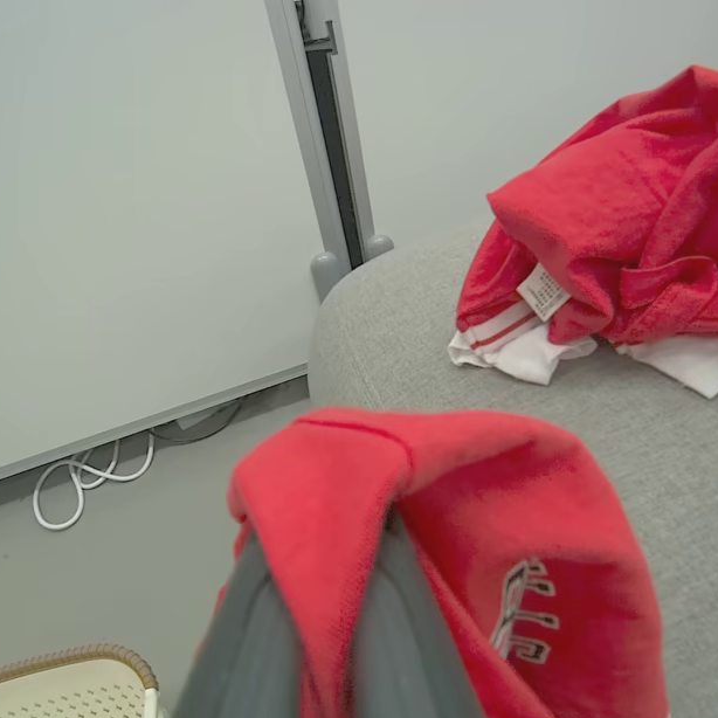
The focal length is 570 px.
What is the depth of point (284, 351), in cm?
85.4
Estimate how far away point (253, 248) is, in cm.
74.8
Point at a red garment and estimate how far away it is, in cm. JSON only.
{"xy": [668, 212], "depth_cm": 23.5}
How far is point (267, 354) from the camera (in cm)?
84.7
